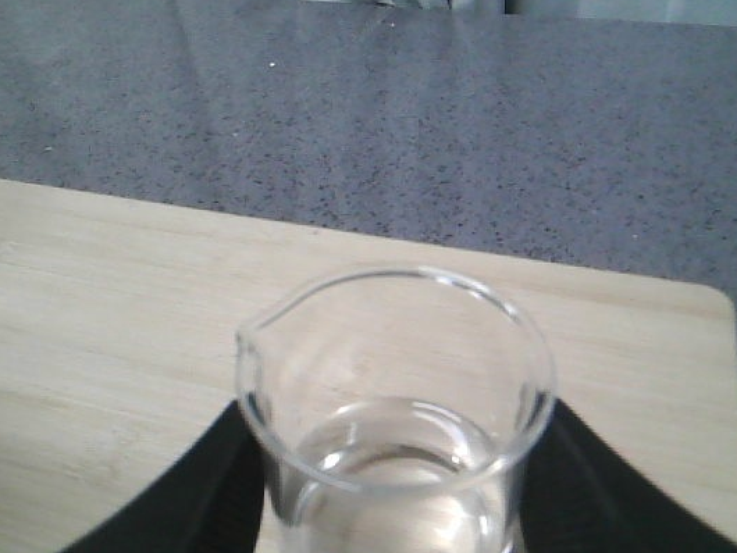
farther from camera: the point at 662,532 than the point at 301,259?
nope

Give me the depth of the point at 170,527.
78 mm

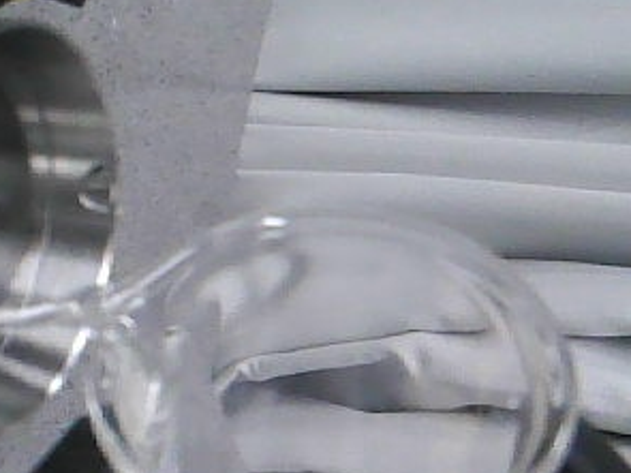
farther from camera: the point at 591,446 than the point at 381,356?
nope

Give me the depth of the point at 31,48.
110 mm

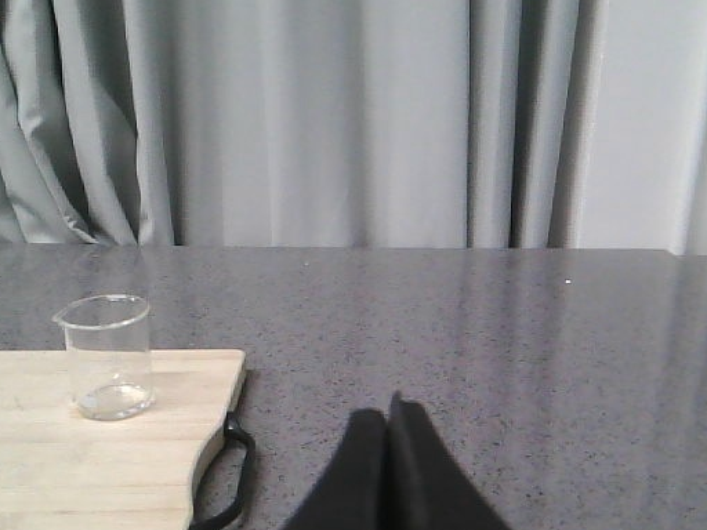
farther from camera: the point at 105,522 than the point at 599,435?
nope

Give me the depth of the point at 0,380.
451 mm

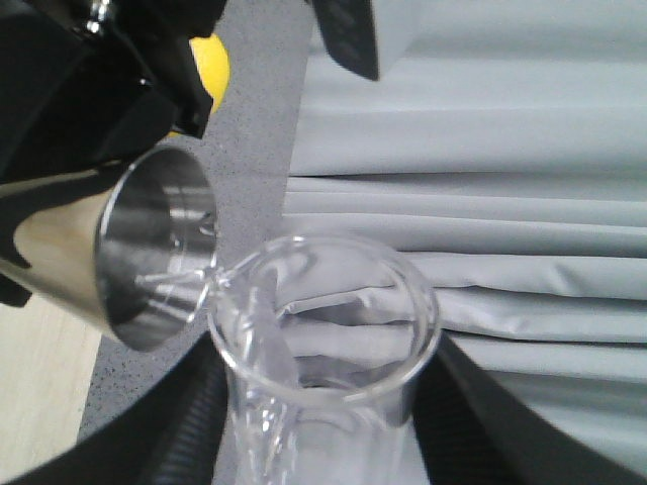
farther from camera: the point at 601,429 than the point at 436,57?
nope

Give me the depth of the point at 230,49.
491 mm

